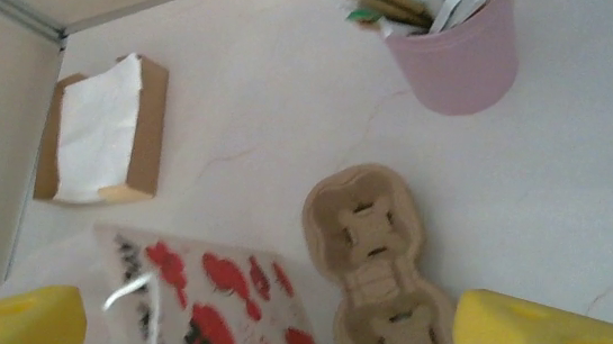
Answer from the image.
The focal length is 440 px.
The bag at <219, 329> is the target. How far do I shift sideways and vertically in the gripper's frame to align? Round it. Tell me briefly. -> It's 1 in left and 8 in down.
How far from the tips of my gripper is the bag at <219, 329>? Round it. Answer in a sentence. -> The Euclidean distance from the gripper fingertips to the bag at <219, 329> is 10 in.
